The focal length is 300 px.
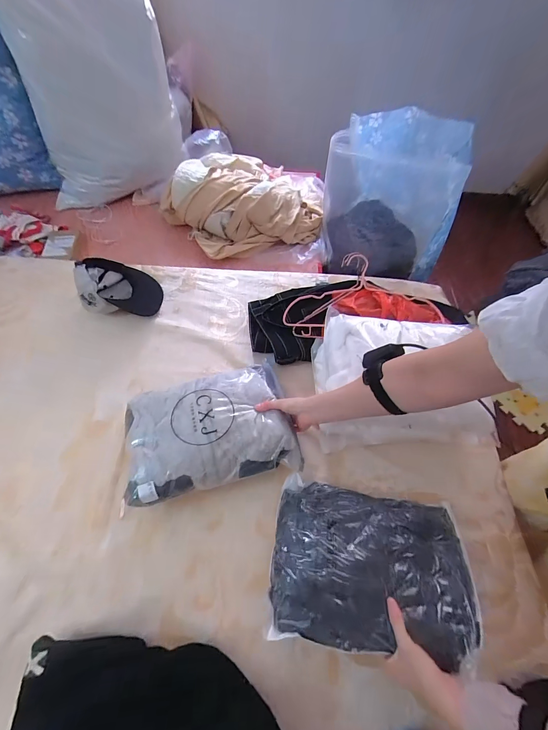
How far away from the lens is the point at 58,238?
1165 millimetres

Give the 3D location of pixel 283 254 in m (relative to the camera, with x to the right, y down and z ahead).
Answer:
(0.040, -0.456, 1.222)

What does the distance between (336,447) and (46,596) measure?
0.635m

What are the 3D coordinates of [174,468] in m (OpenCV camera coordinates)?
(-0.193, 0.200, 0.575)

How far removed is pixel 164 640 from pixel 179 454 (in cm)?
31.9

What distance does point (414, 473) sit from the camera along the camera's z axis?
0.686m

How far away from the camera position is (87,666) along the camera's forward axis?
48.5 centimetres

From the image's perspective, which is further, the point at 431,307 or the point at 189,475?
the point at 431,307

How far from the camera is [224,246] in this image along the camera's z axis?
45.83 inches

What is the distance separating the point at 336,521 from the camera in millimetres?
570

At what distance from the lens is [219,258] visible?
3.845 ft

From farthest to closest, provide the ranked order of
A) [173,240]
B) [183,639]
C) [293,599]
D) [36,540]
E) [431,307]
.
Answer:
[173,240] > [431,307] > [36,540] > [183,639] > [293,599]

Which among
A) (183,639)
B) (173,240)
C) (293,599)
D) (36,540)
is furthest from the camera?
(173,240)

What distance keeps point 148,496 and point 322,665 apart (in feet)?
1.406

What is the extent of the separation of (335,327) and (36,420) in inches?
30.17

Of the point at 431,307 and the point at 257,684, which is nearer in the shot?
the point at 257,684

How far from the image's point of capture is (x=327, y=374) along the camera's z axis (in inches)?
27.15

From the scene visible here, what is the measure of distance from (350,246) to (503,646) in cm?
106.9

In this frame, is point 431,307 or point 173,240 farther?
point 173,240

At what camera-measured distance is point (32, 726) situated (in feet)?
1.417

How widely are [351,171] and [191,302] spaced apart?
2.600 feet

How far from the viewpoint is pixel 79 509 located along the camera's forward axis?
640 millimetres

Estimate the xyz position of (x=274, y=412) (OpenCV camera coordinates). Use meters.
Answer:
(0.000, 0.103, 0.647)
